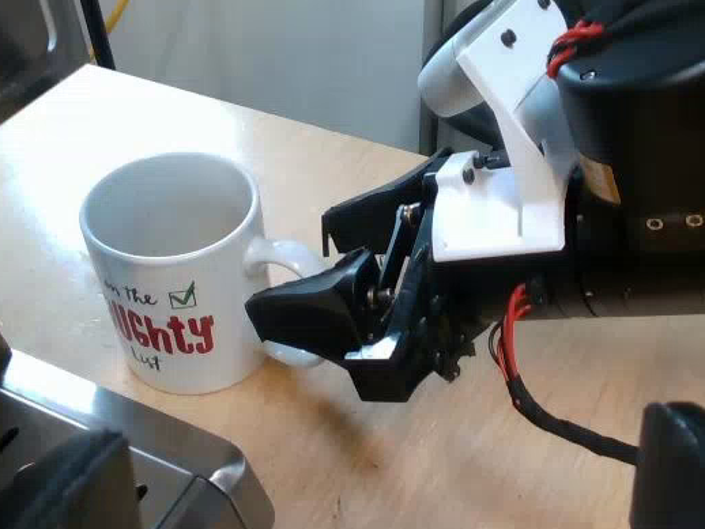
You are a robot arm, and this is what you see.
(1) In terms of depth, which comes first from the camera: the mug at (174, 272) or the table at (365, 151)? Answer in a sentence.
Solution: The closer one is the mug.
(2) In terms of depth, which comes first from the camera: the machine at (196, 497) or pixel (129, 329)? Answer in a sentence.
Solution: The closer one is the machine at (196, 497).
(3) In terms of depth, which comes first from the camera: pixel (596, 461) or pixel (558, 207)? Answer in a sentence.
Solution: The closer one is pixel (558, 207).
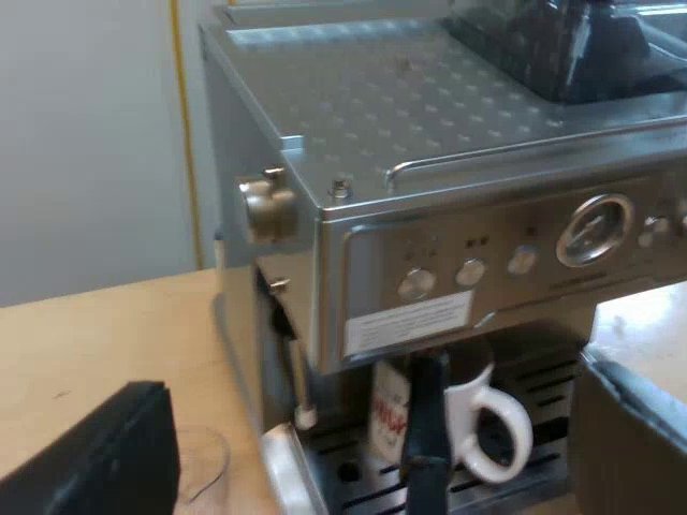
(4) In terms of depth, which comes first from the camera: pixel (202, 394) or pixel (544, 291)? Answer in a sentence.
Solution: The closer one is pixel (544, 291).
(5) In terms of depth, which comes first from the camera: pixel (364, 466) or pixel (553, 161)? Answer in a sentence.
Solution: The closer one is pixel (553, 161).
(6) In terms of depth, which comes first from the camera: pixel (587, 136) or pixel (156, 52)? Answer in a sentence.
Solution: The closer one is pixel (587, 136).
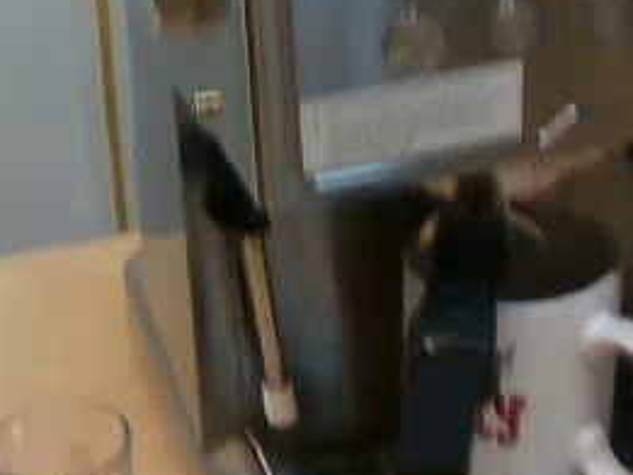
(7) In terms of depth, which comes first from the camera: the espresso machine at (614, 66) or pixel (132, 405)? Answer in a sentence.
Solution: The closer one is the espresso machine at (614, 66).
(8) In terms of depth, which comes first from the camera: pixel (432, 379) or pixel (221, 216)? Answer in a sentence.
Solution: The closer one is pixel (432, 379).
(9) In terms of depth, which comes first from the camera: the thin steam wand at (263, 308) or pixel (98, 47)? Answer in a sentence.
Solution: The closer one is the thin steam wand at (263, 308).
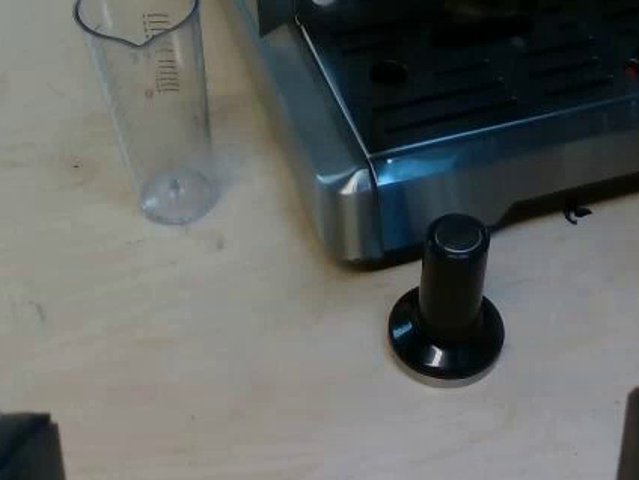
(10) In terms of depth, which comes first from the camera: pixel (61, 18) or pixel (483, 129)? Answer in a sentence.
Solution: The closer one is pixel (483, 129).
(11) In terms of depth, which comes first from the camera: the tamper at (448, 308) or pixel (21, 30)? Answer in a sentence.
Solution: The closer one is the tamper at (448, 308).
